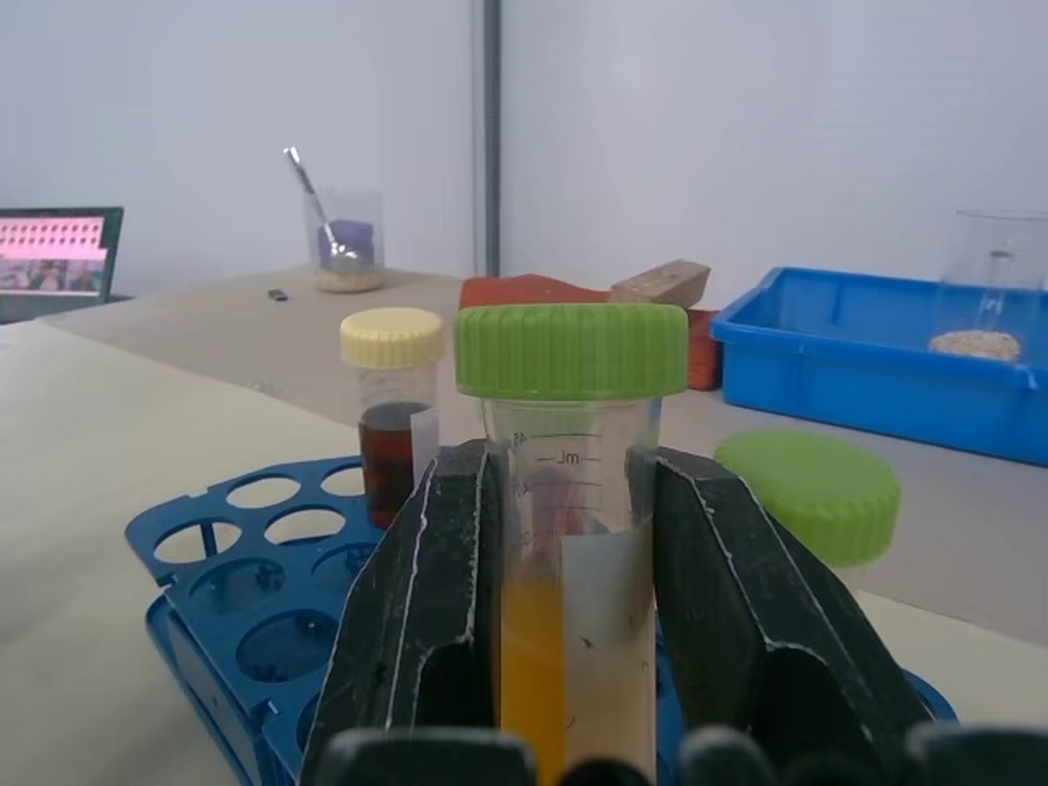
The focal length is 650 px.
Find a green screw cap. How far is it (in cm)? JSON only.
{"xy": [831, 492], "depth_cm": 12.4}
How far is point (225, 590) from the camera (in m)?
0.200
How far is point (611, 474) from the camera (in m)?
0.085
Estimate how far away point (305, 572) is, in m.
0.203
